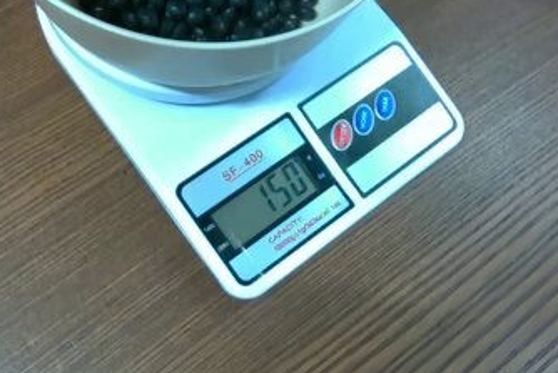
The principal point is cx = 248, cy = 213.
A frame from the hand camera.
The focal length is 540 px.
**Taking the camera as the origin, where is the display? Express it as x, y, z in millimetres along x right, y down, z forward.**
[17, -12, 254]

